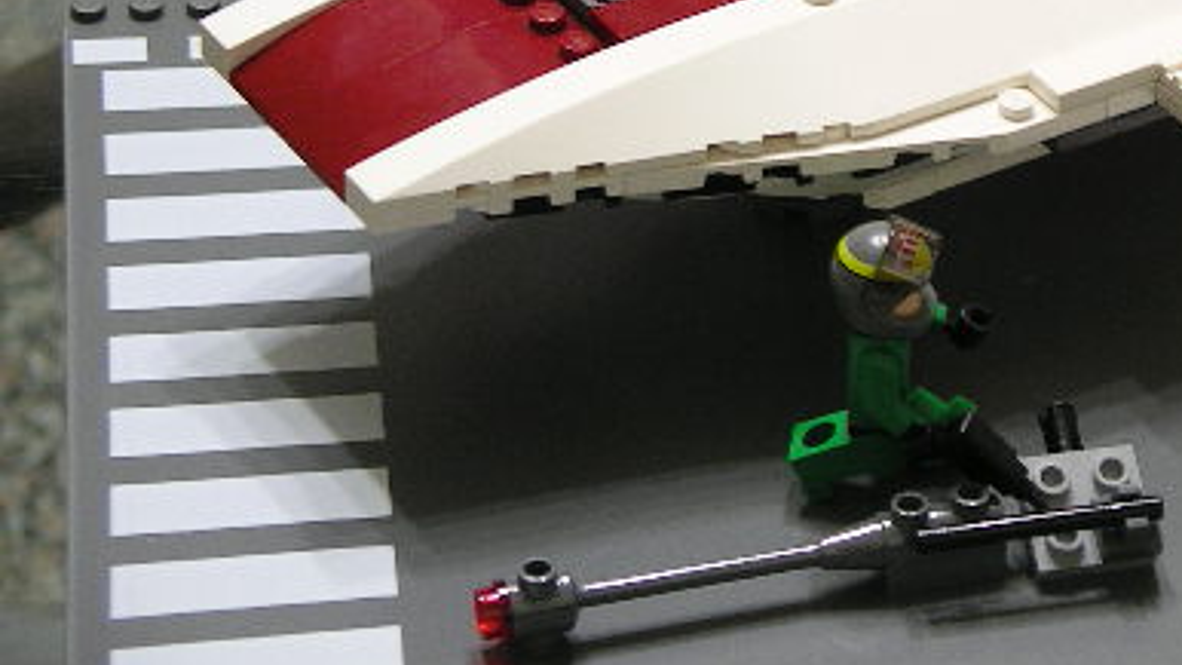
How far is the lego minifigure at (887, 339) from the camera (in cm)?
71.2
